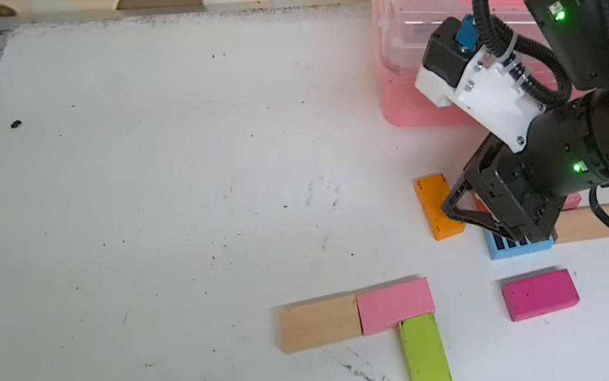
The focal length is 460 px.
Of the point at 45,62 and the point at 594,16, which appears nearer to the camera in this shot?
the point at 594,16

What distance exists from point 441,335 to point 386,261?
77 mm

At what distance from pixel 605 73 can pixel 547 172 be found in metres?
0.092

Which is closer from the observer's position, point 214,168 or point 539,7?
point 539,7

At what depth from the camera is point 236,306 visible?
402 millimetres

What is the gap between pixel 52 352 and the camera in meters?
0.409

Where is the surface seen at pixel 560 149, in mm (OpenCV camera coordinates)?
(165, -26, 269)

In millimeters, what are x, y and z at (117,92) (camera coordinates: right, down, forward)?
(-176, -93, 544)

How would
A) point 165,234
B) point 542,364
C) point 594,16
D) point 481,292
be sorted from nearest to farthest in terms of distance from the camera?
point 594,16 < point 542,364 < point 481,292 < point 165,234

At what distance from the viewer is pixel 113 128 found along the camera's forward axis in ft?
1.699

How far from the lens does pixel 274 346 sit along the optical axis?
14.91 inches

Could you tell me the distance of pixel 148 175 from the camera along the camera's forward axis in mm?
483

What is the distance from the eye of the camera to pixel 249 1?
2.046ft

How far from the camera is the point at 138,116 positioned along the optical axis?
0.523 meters

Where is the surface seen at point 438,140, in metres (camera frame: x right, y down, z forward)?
(0.138, -0.048, 0.457)

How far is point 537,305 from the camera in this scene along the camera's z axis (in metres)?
0.340

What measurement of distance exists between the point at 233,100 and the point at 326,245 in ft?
0.620

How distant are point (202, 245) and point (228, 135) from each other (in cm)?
11.2

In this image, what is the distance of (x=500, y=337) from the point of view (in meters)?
0.347

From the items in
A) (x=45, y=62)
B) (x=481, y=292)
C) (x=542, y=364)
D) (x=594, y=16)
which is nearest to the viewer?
(x=594, y=16)

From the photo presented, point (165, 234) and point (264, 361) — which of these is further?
point (165, 234)

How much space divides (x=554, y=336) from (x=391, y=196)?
18.6 centimetres

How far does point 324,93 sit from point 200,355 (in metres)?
0.266
